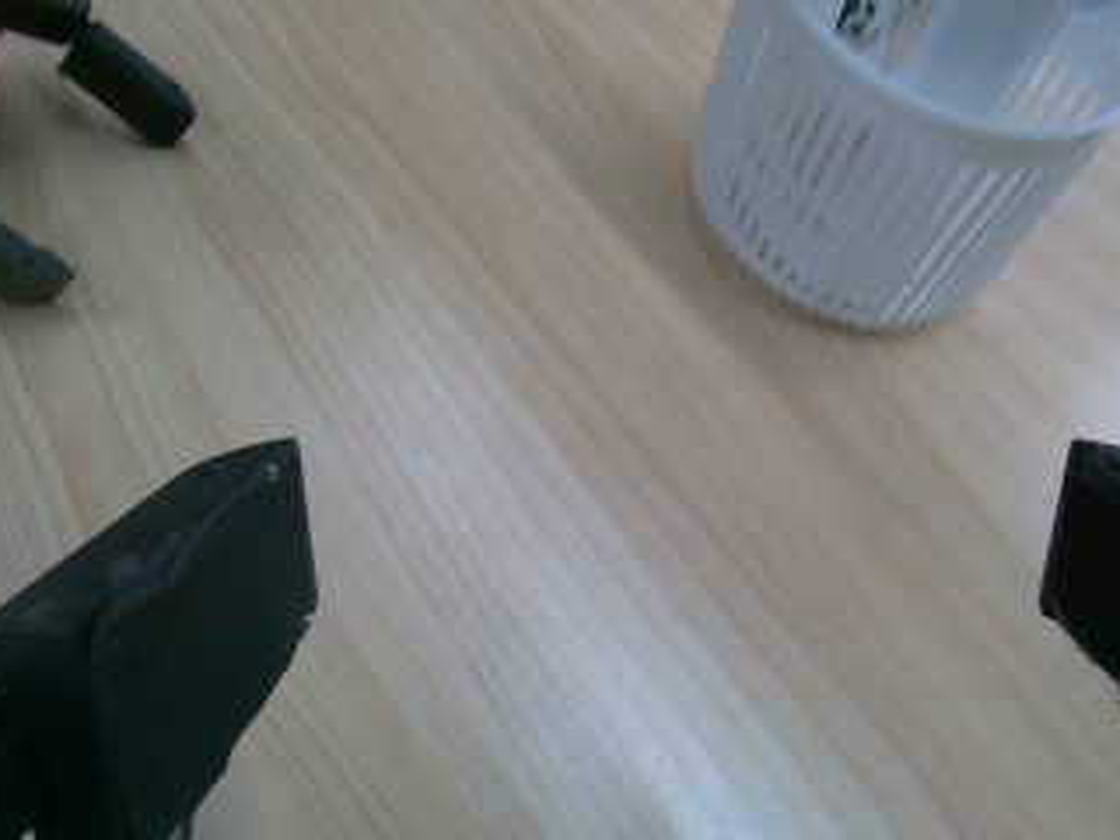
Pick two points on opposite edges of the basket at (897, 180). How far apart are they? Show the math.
Real size ≈ 12.9 cm
Edge pixels: (691, 166), (1083, 166)
Size in pixels = 1083 − 691 = 392 px
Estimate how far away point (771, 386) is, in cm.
25.6
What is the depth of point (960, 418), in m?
0.260
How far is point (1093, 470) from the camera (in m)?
0.081
